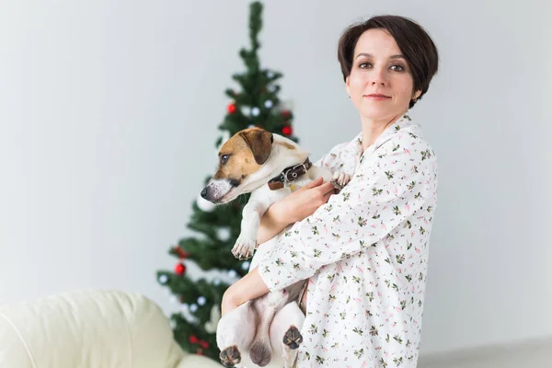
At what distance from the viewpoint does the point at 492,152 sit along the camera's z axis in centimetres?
428

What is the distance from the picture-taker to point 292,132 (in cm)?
283

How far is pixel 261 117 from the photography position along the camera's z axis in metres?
2.77

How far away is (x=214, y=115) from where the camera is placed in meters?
3.60

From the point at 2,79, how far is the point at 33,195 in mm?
630

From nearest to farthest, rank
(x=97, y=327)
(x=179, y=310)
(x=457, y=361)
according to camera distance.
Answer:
(x=97, y=327)
(x=179, y=310)
(x=457, y=361)

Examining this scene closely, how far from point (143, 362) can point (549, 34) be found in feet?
12.2

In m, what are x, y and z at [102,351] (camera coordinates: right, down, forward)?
(-0.62, 0.60, 2.14)

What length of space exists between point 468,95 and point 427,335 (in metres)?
1.73

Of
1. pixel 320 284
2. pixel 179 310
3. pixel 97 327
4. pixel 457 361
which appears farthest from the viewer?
pixel 457 361

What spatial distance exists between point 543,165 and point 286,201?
337 centimetres

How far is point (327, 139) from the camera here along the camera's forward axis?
12.9 feet

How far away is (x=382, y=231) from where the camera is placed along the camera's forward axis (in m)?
1.49

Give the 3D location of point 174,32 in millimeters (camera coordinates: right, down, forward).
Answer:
(-597, -888, 3488)

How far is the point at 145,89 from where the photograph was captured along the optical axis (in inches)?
136

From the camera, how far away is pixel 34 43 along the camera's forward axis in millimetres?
3156

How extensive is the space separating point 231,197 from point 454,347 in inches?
125

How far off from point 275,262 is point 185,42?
229 cm

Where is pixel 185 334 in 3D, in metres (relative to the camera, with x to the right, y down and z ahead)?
(-0.45, 0.74, 2.93)

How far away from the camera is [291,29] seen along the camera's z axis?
12.4 ft

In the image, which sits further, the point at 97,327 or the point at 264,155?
the point at 97,327

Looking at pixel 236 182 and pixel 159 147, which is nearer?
pixel 236 182

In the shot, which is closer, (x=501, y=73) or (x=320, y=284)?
(x=320, y=284)
